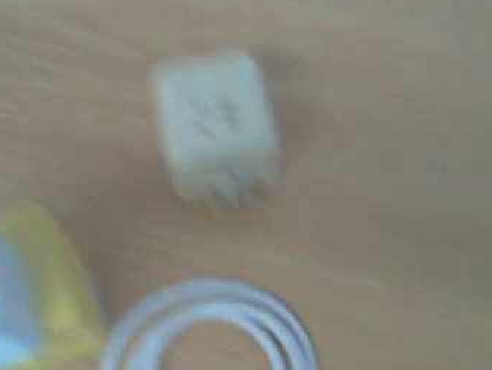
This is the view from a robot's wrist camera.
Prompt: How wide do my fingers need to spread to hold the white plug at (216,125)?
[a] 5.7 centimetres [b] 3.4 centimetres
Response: a

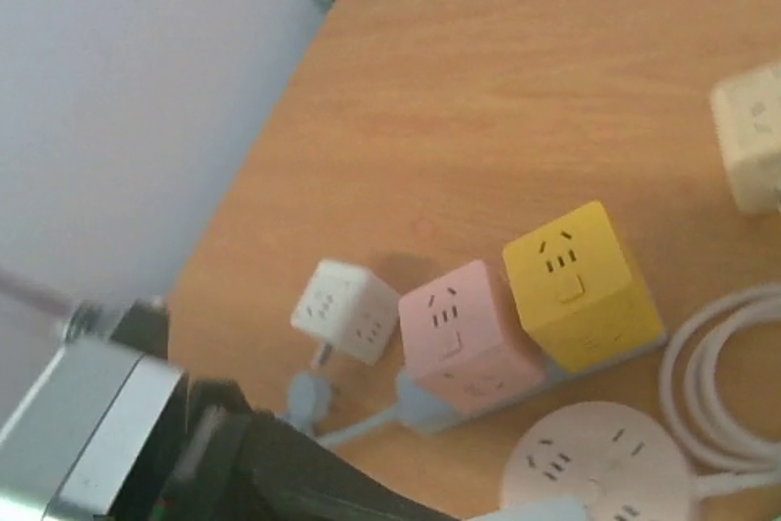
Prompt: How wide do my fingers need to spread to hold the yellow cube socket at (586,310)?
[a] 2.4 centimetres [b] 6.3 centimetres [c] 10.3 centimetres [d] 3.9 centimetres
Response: b

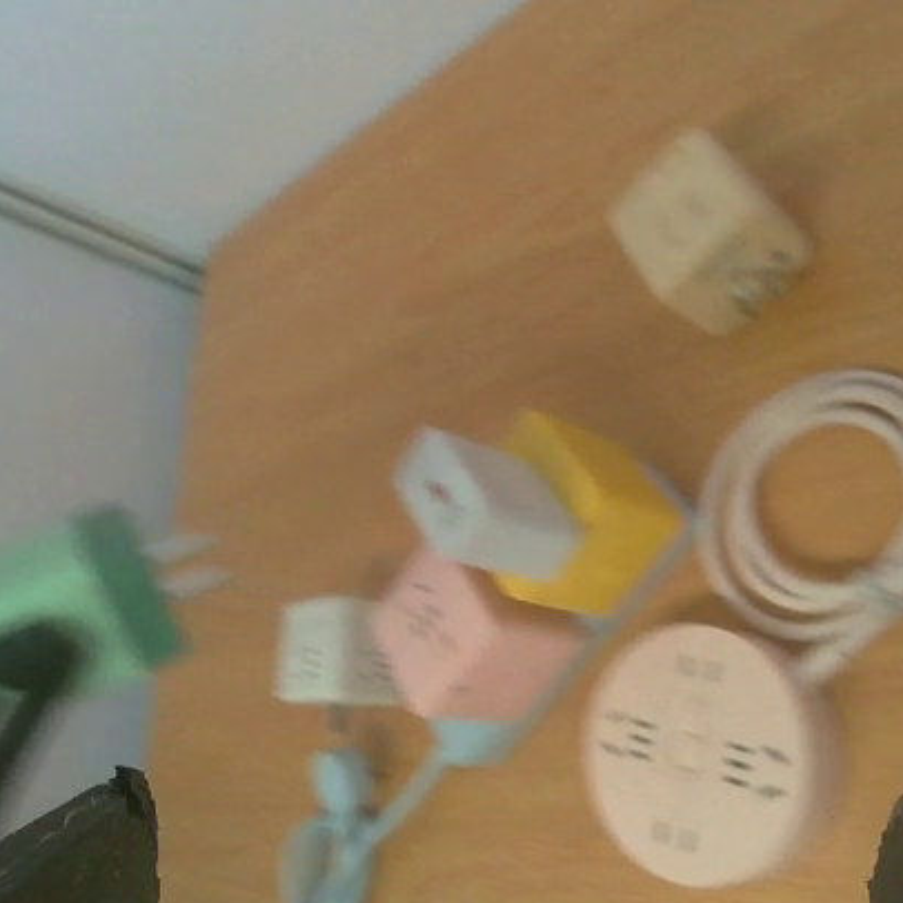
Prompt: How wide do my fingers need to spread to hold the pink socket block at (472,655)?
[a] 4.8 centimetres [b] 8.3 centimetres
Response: b

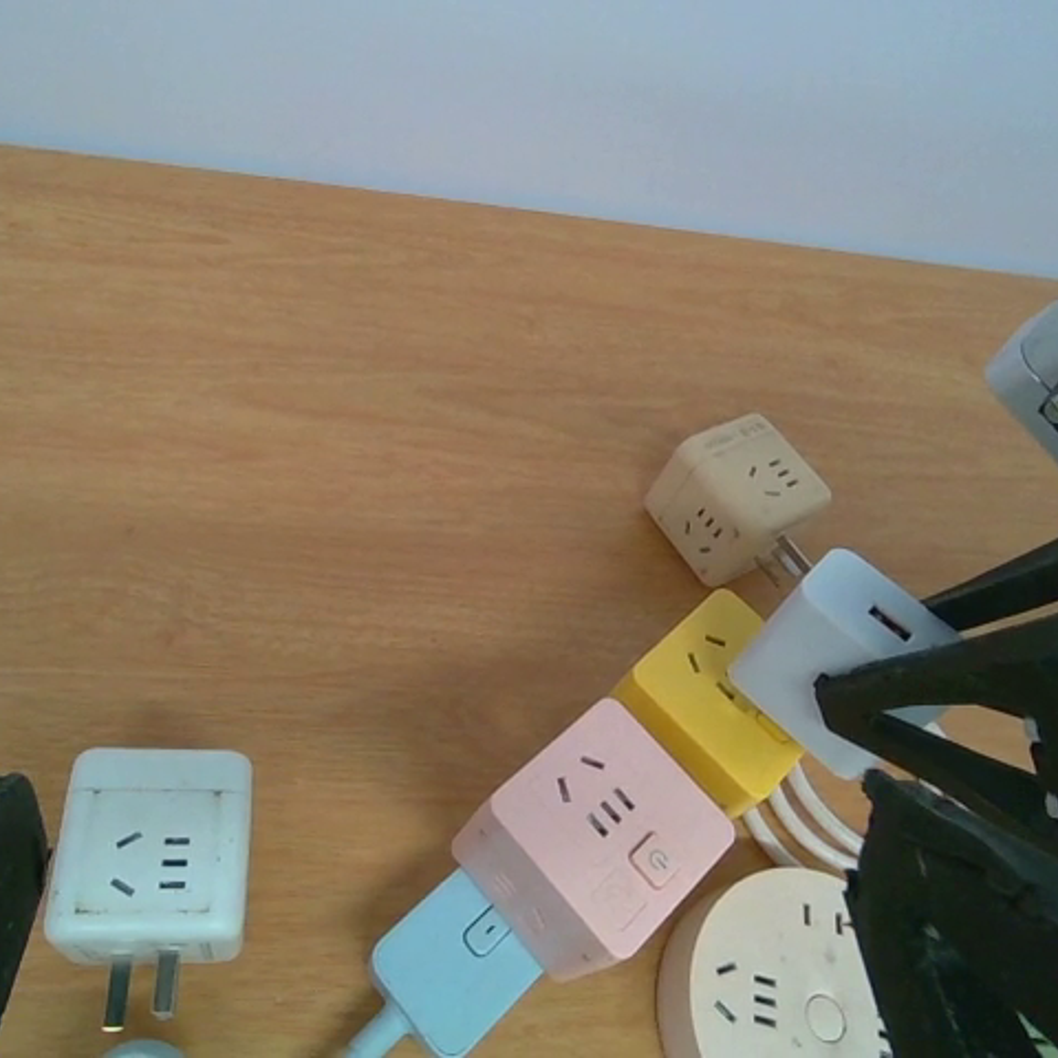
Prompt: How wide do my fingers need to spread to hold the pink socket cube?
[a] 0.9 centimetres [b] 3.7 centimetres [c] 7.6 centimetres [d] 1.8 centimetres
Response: c

